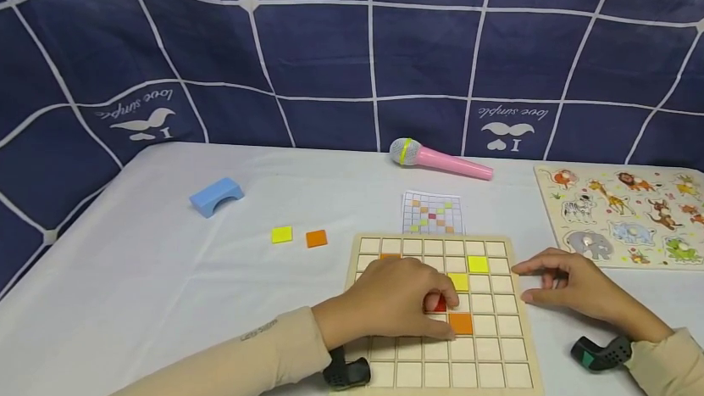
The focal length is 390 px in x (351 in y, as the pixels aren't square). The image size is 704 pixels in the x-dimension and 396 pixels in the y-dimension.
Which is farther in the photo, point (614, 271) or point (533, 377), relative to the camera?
point (614, 271)

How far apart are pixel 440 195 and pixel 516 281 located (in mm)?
187

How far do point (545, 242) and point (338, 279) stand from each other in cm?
29.1

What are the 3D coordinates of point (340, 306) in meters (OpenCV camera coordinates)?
(-0.009, 0.113, 0.392)

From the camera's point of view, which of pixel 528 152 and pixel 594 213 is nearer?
pixel 594 213

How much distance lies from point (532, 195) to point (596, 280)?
205 mm

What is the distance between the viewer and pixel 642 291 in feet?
1.481

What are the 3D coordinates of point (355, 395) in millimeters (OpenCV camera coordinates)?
(7, 220, 421)

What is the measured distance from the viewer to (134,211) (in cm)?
63.6

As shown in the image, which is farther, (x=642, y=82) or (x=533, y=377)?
(x=642, y=82)

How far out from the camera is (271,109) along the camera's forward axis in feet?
2.153

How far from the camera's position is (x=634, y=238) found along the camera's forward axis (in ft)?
1.680

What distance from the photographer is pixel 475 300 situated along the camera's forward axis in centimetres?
47.6

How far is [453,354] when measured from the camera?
17.16 inches

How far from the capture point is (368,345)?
1.508ft

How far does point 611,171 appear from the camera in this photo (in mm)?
614

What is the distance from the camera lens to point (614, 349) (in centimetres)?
38.4

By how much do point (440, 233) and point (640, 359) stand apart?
28.5 centimetres

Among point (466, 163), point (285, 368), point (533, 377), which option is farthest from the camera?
point (466, 163)

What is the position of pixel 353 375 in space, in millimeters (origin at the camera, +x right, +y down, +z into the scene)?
(5, 191, 407)

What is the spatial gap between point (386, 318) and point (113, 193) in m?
0.493

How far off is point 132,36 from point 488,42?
498 millimetres

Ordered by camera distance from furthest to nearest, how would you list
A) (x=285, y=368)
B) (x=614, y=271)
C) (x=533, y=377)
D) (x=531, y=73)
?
(x=531, y=73) → (x=614, y=271) → (x=533, y=377) → (x=285, y=368)
